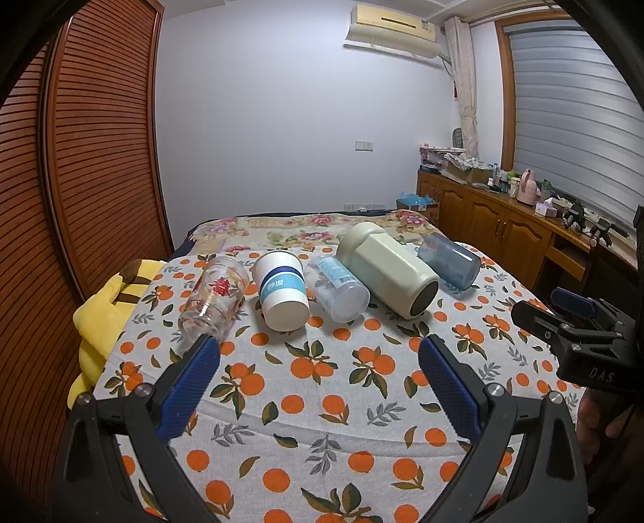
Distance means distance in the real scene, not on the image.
* **the spot at pixel (485, 132) to the spot at pixel (490, 377) straight line:** 236.8 centimetres
* **the spot at pixel (481, 225) z-depth:** 149.5 centimetres
* **distance between the spot at pixel (237, 439) and the spot at pixel (180, 299):** 23.7 centimetres
* **distance from camera to the spot at pixel (237, 439):** 16.3 centimetres
* **the spot at pixel (490, 377) depth value:** 21.1 centimetres
* **the spot at pixel (485, 132) distance from viewpoint:** 163.3 centimetres
* **closer to viewer the spot at pixel (180, 299) vs the spot at pixel (341, 165):** the spot at pixel (180, 299)
